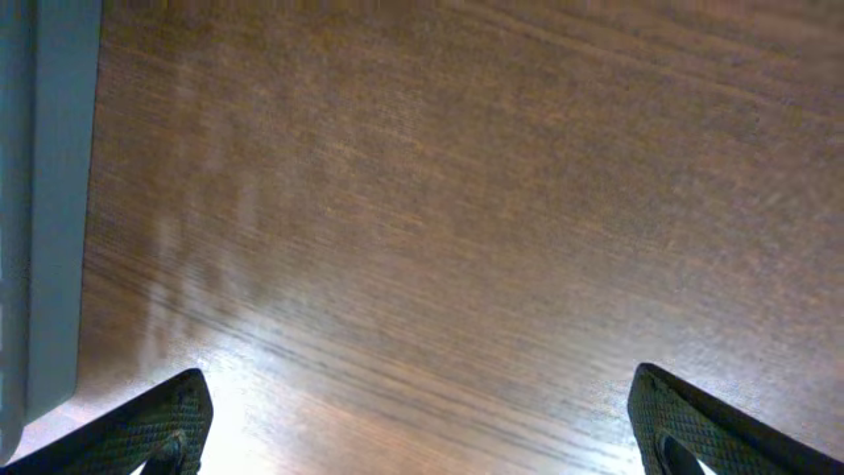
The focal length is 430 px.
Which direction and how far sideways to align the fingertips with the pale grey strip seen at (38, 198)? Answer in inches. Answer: left: 6.5 inches
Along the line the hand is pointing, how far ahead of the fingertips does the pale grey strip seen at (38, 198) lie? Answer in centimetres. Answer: about 10.1 centimetres
